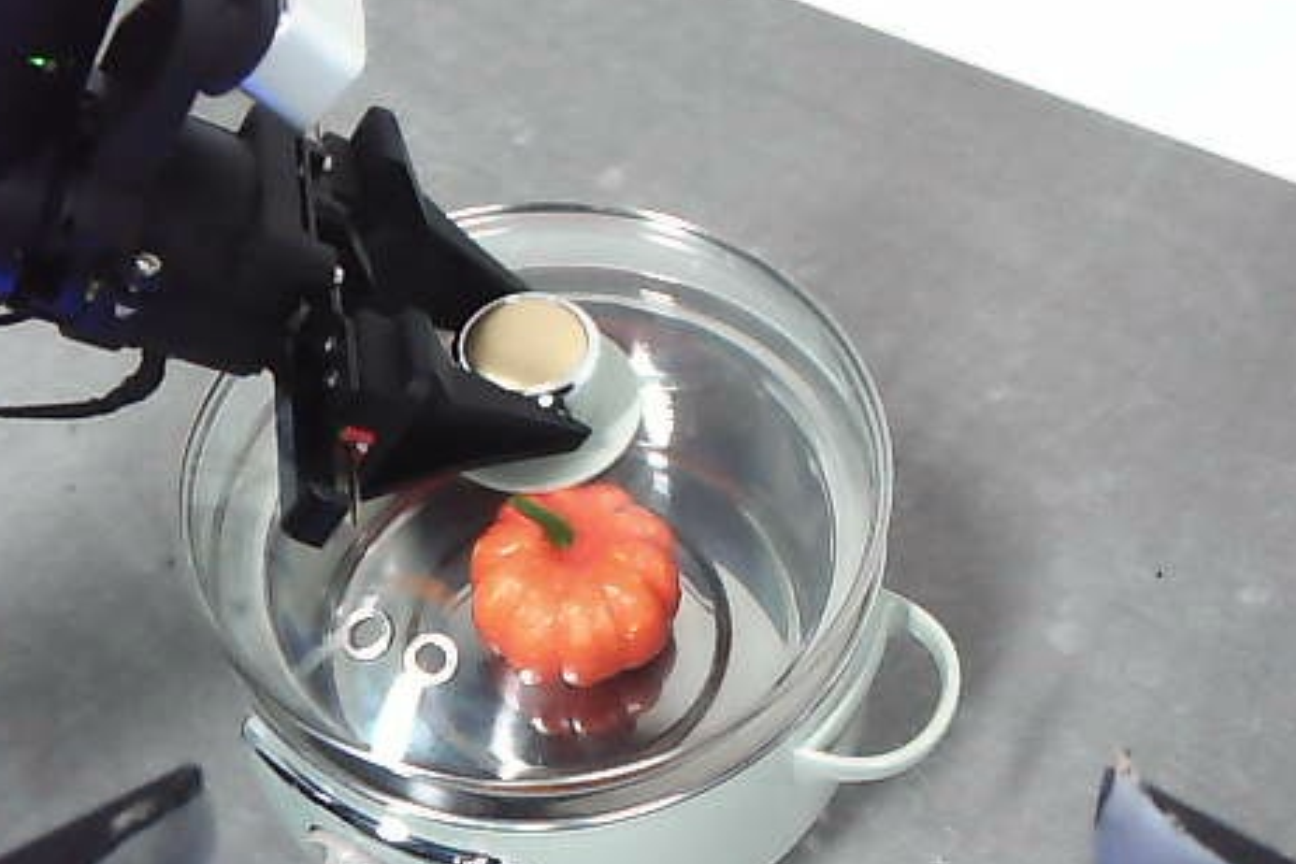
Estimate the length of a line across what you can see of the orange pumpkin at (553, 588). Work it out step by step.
Real size ≈ 7.7 cm
Edge pixels: (473, 595), (680, 579)
Size in pixels = √((680 − 473)² + (595 − 579)²) = 208 px
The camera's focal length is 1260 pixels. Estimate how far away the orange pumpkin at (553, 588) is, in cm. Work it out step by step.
Depth = focal length × real size ÷ size in pixels = 1260 × 7.7 ÷ 208 = 46.6 cm
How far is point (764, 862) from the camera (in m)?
0.464
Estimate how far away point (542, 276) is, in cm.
49.0
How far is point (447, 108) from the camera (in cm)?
76.7
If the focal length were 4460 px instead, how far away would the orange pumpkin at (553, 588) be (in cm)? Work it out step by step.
Depth = focal length × real size ÷ size in pixels = 4460 × 7.7 ÷ 208 = 165.1 cm
